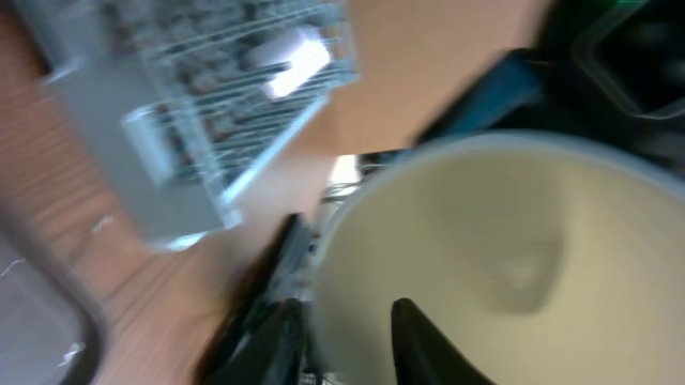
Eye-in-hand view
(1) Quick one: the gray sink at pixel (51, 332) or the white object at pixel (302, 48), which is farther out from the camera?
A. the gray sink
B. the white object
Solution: B.
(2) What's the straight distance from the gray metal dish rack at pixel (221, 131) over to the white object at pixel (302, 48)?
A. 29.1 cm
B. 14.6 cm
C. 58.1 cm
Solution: B.
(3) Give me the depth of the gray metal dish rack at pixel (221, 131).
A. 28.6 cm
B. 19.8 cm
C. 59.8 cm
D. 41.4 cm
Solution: D.
